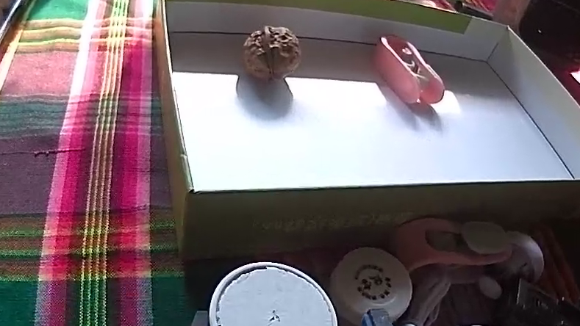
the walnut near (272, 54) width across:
2.8 cm
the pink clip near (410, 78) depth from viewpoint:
23.1 cm
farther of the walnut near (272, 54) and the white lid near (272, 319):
the walnut
